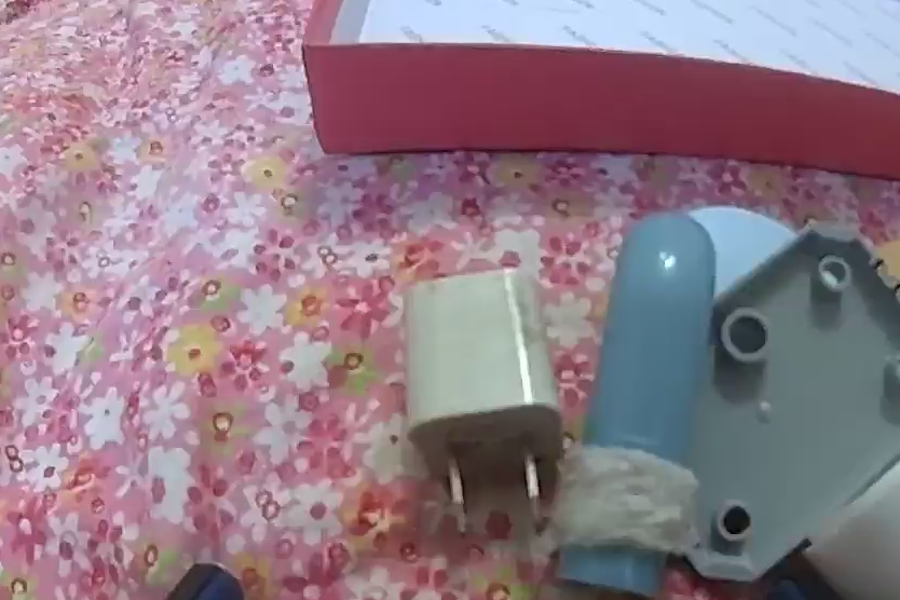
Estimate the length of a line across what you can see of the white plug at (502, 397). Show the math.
Actual span ≈ 2.4 cm
Opposite edges: (408, 403), (557, 394)
Apparent span = √((557 − 408)² + (403 − 394)²) = 149 px
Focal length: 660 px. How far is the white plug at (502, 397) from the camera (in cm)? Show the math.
Distance from the camera = focal length × actual span ÷ apparent span = 660 × 2.4 ÷ 149 = 10.6 cm
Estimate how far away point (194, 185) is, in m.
0.159
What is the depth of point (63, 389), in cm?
12.8
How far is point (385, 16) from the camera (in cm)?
20.0
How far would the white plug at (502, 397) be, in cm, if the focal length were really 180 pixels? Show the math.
Distance from the camera = focal length × actual span ÷ apparent span = 180 × 2.4 ÷ 149 = 2.9 cm
